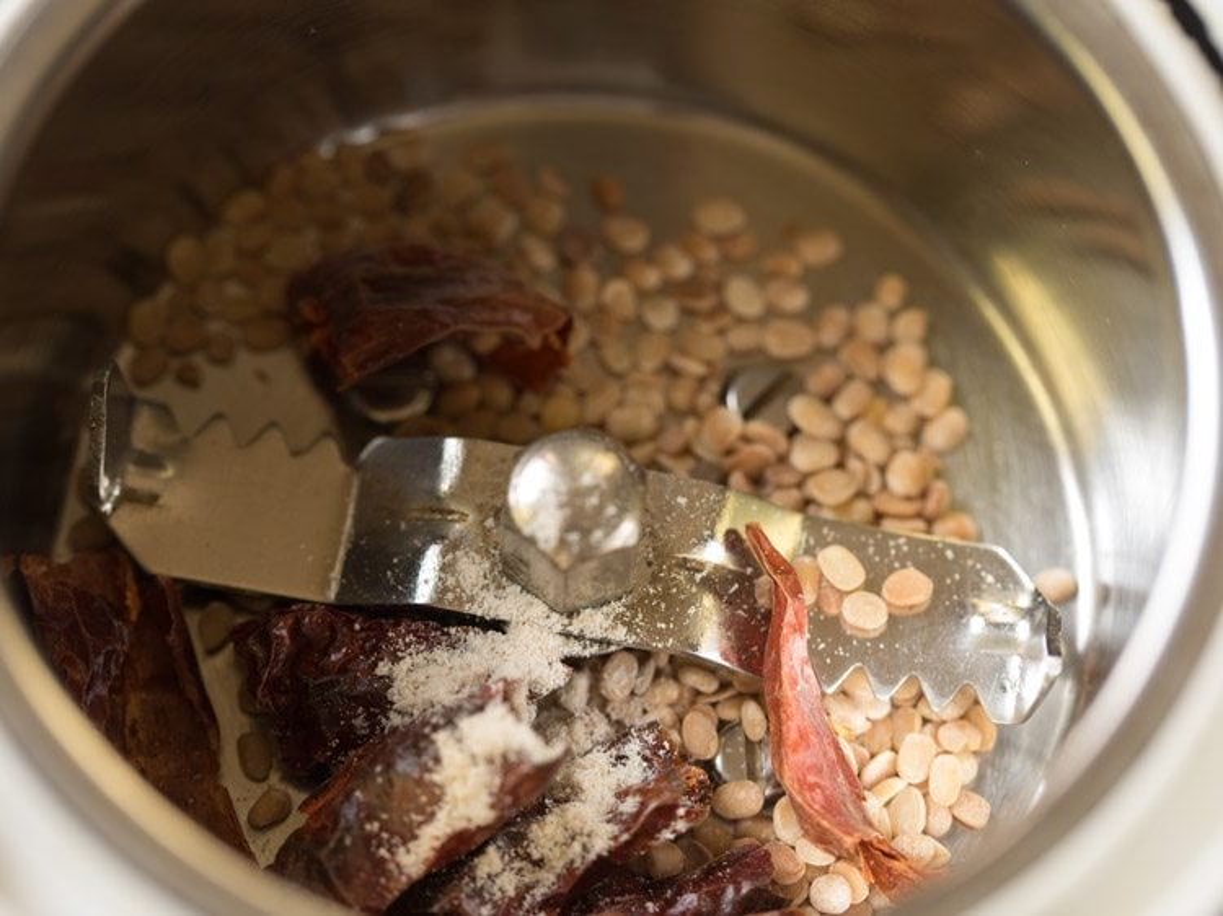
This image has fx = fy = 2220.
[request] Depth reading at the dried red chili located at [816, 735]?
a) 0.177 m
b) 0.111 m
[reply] a)
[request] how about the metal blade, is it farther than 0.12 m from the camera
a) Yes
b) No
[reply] a)
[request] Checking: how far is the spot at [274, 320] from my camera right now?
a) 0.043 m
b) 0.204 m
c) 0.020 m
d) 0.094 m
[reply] b)
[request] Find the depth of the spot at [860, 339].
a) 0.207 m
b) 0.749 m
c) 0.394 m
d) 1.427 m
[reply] a)
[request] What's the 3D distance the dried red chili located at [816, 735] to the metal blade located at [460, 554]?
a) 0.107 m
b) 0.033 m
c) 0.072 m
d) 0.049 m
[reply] b)
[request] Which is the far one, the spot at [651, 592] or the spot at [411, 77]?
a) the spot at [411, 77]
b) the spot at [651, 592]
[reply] a)
